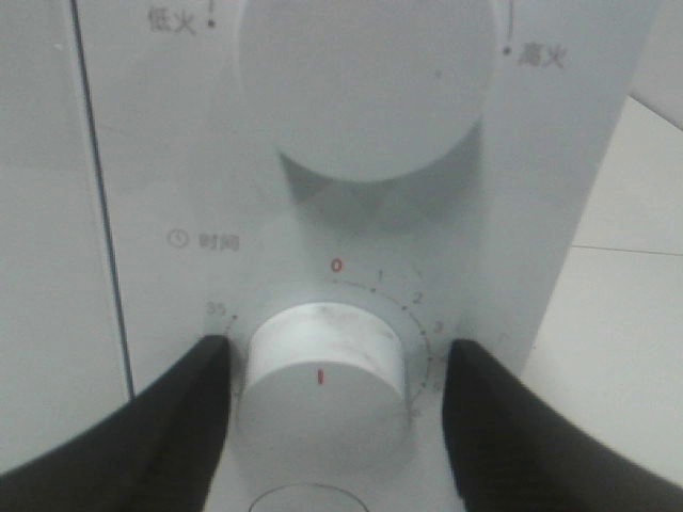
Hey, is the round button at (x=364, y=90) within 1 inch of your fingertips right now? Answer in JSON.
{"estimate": false}
